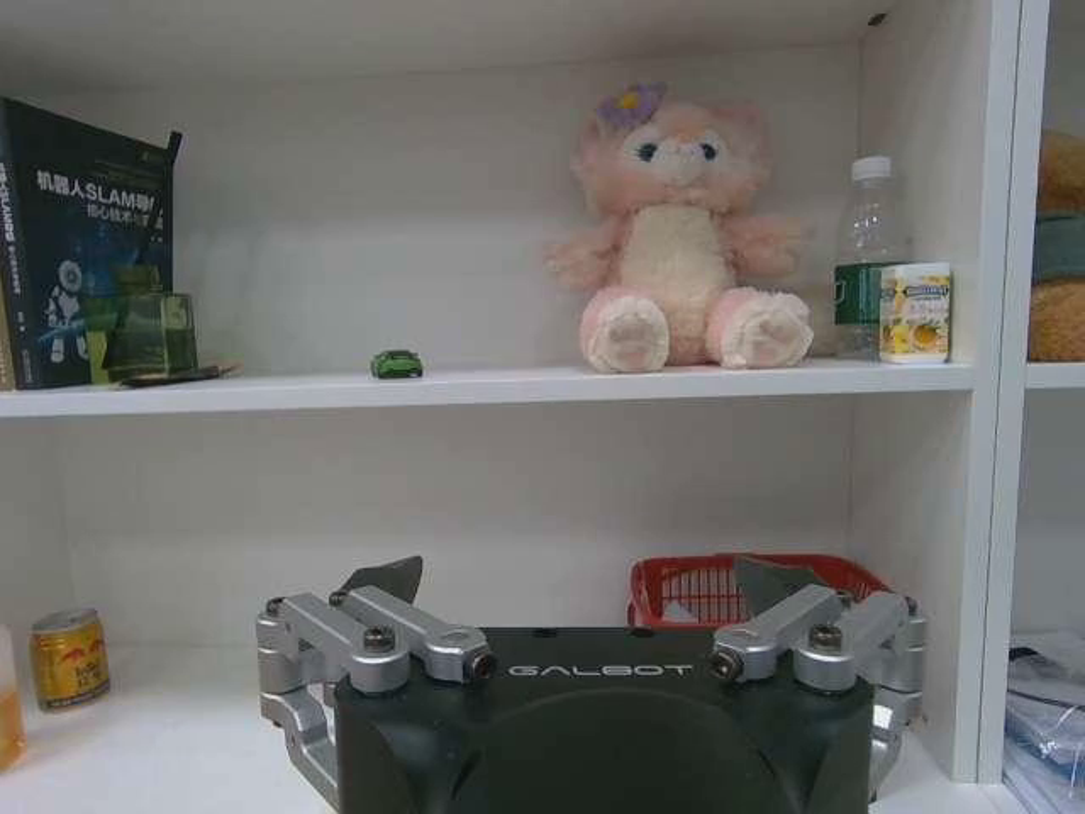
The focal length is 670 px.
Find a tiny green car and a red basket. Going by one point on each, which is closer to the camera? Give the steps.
Tiny green car: at (390, 363), depth ≈ 57.9 cm
Red basket: at (699, 584), depth ≈ 76.5 cm
Comparison: 57.9 < 76.5
Closer to the camera: tiny green car
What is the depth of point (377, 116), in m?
0.727
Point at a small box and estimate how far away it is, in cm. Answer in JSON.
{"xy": [918, 289], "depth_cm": 52.3}
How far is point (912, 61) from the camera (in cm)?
57.9
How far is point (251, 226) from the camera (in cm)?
75.5
